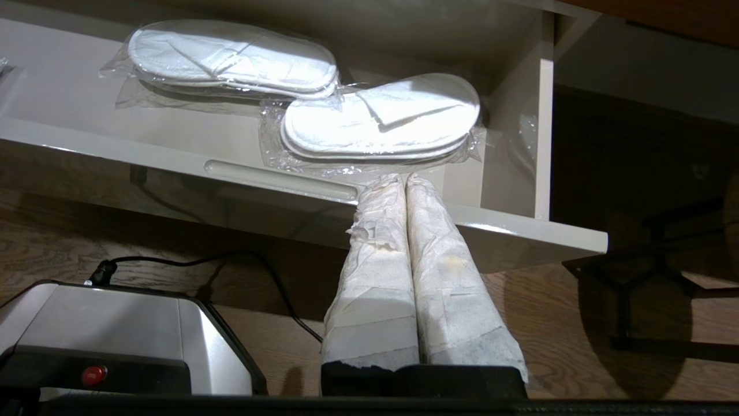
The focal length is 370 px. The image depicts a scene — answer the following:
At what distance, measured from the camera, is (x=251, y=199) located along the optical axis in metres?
0.335
